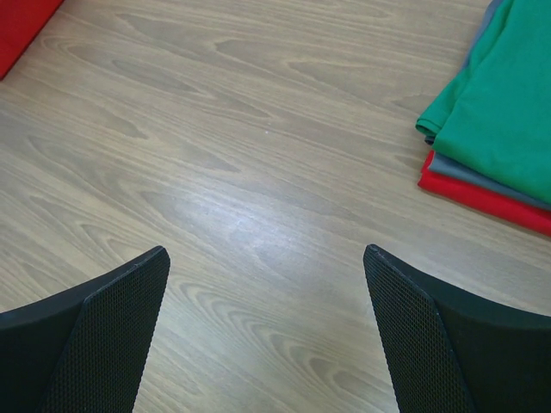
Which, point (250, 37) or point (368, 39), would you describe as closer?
point (368, 39)

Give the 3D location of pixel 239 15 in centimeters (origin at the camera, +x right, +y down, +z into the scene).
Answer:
(-5.0, -25.4, 44.2)

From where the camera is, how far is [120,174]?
41.0 centimetres

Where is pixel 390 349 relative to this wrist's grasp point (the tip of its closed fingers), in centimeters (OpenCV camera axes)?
(4.5, 3.0, -3.2)

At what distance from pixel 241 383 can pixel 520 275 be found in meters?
0.259

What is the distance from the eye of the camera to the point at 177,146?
401 mm

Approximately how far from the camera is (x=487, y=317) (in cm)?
7.0

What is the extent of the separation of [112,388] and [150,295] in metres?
0.035

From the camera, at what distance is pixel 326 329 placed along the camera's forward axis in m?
0.303

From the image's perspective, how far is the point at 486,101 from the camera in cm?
27.4

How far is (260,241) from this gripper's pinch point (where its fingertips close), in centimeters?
19.4

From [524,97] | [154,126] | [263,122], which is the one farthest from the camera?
[154,126]

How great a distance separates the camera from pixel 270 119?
383 millimetres

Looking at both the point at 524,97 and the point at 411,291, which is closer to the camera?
the point at 411,291

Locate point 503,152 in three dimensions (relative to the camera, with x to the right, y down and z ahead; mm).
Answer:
(173, -43, 256)

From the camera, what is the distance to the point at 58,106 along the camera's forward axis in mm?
471

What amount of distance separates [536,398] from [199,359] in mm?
313

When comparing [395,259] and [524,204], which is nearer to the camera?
[395,259]

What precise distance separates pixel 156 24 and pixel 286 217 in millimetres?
351

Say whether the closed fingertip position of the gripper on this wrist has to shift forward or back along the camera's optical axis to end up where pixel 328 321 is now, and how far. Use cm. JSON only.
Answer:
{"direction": "forward", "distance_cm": 15.6}

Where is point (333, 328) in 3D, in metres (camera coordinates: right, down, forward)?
(0.050, 0.108, 0.302)

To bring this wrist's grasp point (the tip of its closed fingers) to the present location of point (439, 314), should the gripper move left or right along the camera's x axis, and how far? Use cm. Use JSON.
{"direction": "right", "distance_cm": 4.5}

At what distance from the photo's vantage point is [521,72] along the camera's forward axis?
0.894 ft

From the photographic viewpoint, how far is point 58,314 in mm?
77

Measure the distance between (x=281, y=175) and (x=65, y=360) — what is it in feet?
0.965

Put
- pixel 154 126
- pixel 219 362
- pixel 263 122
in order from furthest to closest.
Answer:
pixel 154 126
pixel 263 122
pixel 219 362

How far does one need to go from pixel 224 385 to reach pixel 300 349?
7.9 centimetres
